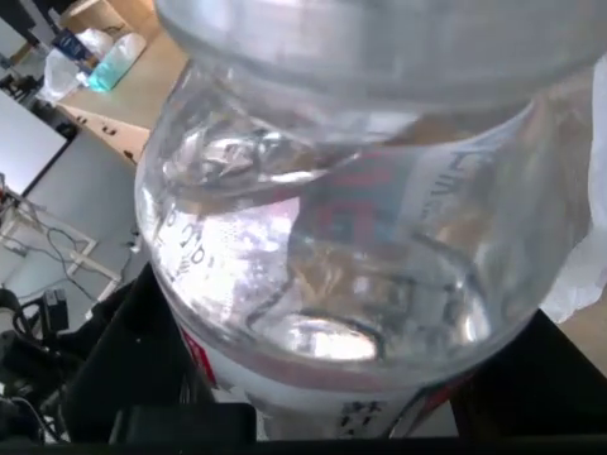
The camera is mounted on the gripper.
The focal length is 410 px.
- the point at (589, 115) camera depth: 51 cm
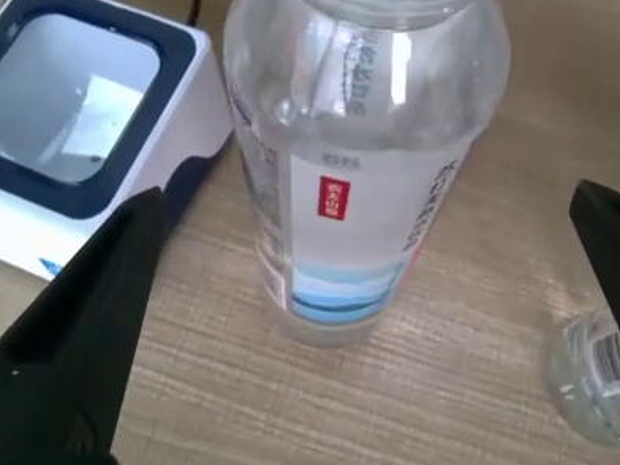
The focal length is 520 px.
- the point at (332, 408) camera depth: 22 cm
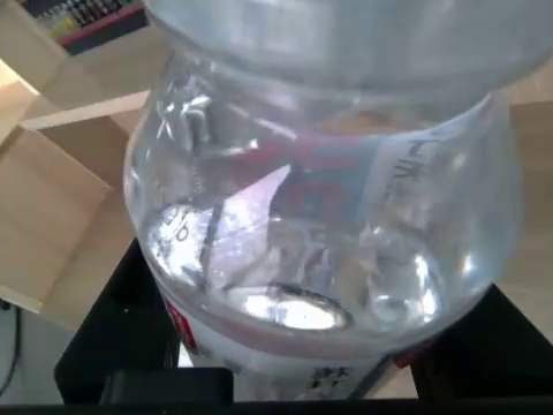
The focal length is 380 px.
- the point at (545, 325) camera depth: 40 cm
